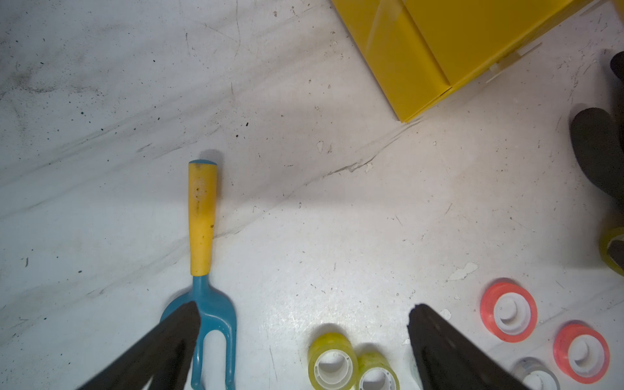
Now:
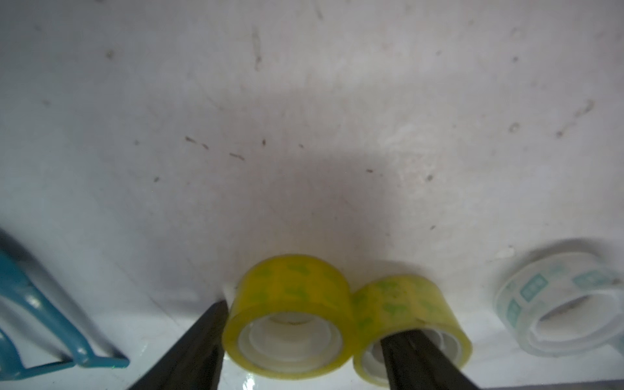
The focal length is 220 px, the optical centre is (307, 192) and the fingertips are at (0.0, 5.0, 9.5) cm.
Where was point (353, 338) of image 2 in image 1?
[357, 370]
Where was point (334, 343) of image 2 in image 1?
[349, 375]
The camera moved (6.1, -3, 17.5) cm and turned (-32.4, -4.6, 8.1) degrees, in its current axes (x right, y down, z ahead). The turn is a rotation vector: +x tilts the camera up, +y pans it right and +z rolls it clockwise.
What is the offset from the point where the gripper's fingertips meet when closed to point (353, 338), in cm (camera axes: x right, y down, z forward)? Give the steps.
Same point in image 1: (357, 370)
Lens distortion: small, but non-square pixels can throw off triangulation
Depth by eye ≈ 7.6 cm
Right of the camera ≈ 1.6 cm
Down from the camera ≈ 4.7 cm
Offset = (right, down, depth) − fingertips = (1.6, 4.7, 7.6) − (0.0, 5.0, 9.5) = (1.6, -0.3, -1.9) cm
Between the fingers? maybe
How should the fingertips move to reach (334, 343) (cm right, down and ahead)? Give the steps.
Same point in image 1: (349, 375)
Lens distortion: small, but non-square pixels can throw off triangulation
Depth by eye ≈ 8.0 cm
Right of the camera ≈ 1.0 cm
Down from the camera ≈ 5.2 cm
Offset = (right, down, depth) − fingertips = (1.0, 5.2, 8.0) − (0.0, 5.0, 9.5) = (1.0, 0.2, -1.5) cm
Between the fingers? yes
